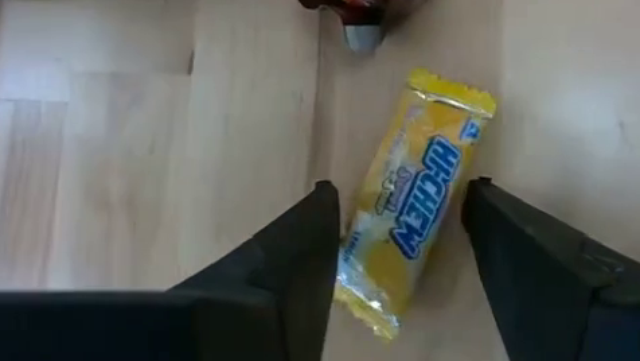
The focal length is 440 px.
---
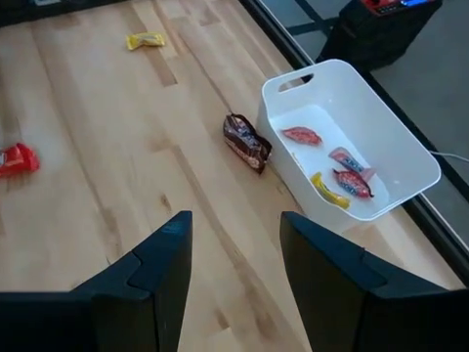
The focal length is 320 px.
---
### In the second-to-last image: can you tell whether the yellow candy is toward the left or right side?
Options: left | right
right

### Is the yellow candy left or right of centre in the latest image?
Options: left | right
left

